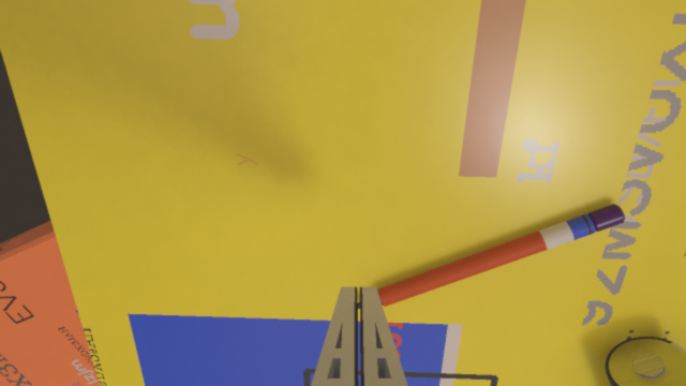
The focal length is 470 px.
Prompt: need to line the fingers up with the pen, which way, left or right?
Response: Right.

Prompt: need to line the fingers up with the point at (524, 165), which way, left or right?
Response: Right.

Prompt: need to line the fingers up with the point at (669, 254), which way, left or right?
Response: Right.

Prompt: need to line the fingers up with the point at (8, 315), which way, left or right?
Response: Left.

